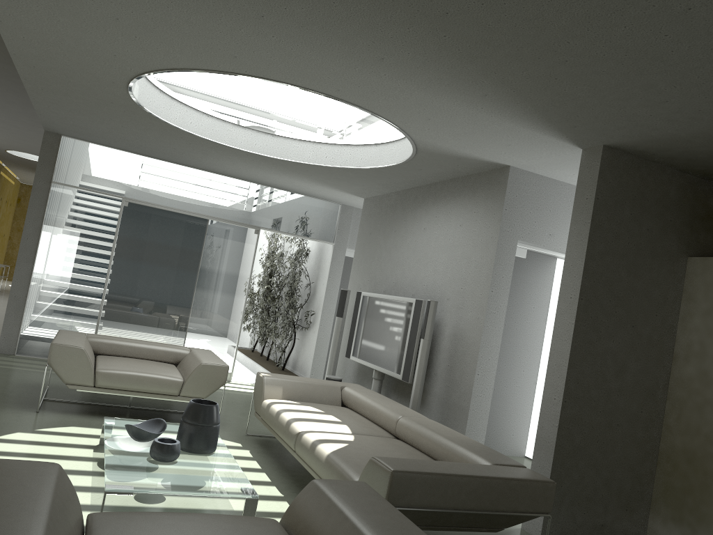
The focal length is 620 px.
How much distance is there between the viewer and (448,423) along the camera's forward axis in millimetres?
5342

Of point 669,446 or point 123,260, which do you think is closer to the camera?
point 669,446

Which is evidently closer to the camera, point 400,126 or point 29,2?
point 29,2

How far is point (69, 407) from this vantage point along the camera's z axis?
5325 millimetres

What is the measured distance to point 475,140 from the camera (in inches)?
184

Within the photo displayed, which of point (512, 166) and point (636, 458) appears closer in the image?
point (636, 458)

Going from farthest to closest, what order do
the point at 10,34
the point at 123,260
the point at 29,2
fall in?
1. the point at 123,260
2. the point at 10,34
3. the point at 29,2

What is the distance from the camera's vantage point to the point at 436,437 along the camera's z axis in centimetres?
401

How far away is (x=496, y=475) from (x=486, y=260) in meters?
2.39

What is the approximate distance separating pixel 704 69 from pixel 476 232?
2.72 m

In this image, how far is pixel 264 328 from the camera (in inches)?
392

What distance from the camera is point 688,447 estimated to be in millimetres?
4278

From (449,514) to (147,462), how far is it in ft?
5.74

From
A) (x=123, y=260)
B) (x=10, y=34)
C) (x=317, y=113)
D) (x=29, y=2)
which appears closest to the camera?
(x=29, y=2)

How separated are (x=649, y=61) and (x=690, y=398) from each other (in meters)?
2.55

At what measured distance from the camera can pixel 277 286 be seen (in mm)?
10410

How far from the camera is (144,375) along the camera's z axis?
5.28 m

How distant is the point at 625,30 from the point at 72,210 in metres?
6.73

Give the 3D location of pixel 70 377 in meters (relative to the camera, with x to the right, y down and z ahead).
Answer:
(-2.34, 0.90, 5.06)

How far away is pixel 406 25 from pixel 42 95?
13.7ft

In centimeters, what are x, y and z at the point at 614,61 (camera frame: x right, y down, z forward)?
(125, -100, 300)

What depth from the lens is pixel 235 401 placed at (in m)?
6.94

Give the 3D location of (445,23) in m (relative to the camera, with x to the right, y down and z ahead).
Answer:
(0.42, -1.15, 2.92)
